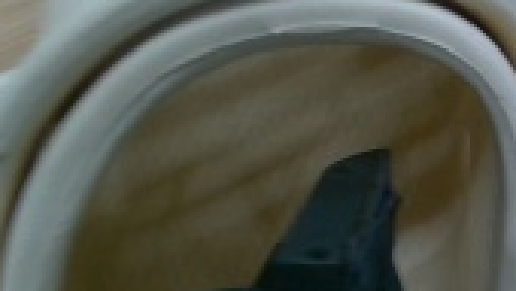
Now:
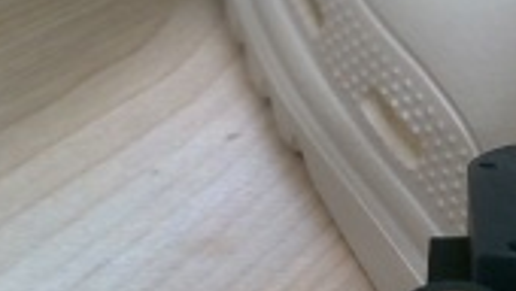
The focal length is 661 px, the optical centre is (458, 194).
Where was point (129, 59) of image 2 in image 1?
out of view
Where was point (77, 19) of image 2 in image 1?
out of view
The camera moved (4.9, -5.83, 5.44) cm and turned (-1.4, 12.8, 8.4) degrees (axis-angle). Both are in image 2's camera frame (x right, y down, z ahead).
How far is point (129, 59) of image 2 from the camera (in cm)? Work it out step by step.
Match in image 1: out of view, so can't triangulate
Estimated depth ≈ 16.0 cm
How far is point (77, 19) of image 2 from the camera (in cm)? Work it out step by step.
Match in image 1: out of view, so can't triangulate
Estimated depth ≈ 15.9 cm
